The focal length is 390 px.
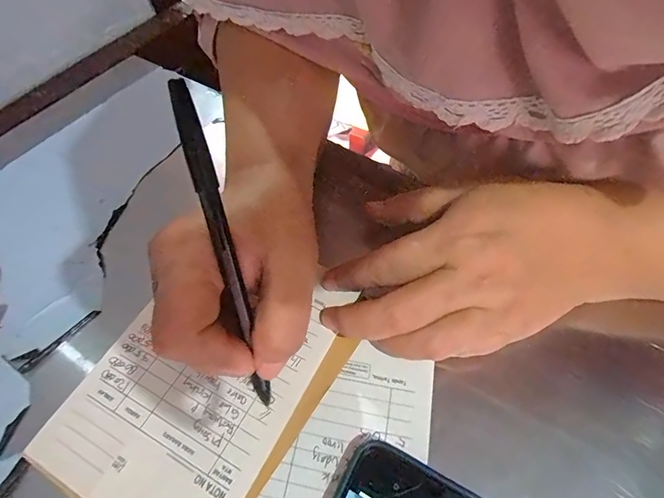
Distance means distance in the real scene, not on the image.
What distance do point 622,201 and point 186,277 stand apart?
213 millimetres

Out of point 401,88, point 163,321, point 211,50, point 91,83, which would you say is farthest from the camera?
point 91,83

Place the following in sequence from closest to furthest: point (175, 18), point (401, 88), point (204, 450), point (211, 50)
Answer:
point (204, 450) < point (401, 88) < point (211, 50) < point (175, 18)

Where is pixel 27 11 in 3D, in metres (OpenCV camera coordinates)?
(-0.302, -0.236, 0.389)

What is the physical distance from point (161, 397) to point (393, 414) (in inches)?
4.72

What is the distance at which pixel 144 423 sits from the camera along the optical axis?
0.647ft

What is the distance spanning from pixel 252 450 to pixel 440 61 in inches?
8.05

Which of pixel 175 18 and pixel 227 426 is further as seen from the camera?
pixel 175 18

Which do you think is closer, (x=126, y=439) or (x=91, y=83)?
(x=126, y=439)

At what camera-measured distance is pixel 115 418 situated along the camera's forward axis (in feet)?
0.651

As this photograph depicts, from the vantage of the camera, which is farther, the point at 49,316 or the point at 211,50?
the point at 211,50

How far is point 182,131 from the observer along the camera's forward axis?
0.147 m

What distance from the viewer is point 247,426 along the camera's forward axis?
0.196m

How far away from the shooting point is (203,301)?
0.523ft

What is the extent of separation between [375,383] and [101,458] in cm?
13.8

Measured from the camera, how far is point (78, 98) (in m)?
0.350

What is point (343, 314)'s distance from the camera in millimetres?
207

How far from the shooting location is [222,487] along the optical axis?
180 millimetres

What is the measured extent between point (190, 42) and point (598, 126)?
0.383 m

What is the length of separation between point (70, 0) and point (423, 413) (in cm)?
54.1

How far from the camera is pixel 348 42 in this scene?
239mm

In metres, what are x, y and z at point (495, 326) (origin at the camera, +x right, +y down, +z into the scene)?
(0.080, 0.038, 0.193)

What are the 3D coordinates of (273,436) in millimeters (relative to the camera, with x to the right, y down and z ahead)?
(-29, 93, 194)
